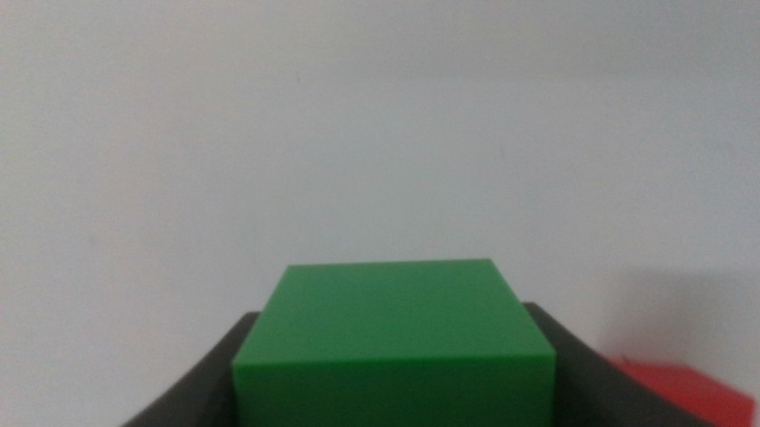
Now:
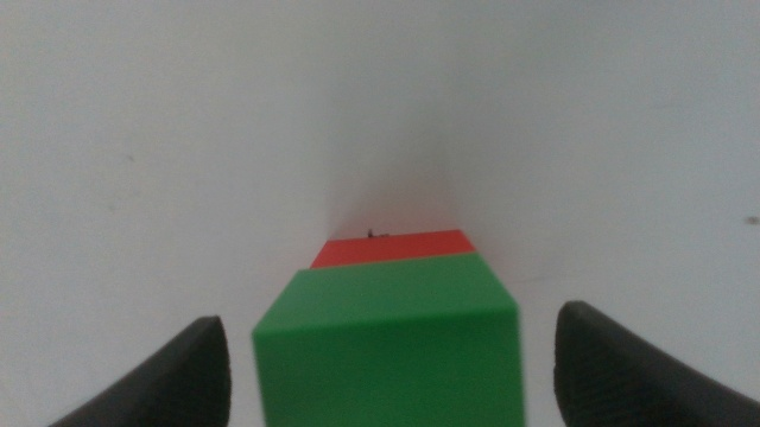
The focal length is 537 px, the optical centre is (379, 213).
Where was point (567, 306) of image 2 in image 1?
on the gripper
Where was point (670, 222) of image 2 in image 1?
out of view
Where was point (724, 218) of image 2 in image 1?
out of view
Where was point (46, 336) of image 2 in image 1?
hidden
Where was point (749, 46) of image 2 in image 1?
out of view
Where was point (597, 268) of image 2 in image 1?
out of view
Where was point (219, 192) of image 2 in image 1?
hidden
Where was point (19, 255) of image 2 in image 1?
hidden
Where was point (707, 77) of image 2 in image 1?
out of view
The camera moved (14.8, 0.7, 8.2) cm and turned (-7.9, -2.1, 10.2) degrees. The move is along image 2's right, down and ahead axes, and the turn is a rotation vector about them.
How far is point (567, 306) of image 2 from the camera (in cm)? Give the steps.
In image 1: it moves with the camera, so can't triangulate
Depth ≈ 11.5 cm
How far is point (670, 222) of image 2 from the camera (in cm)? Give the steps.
In image 1: out of view, so can't triangulate
Depth ≈ 18.7 cm
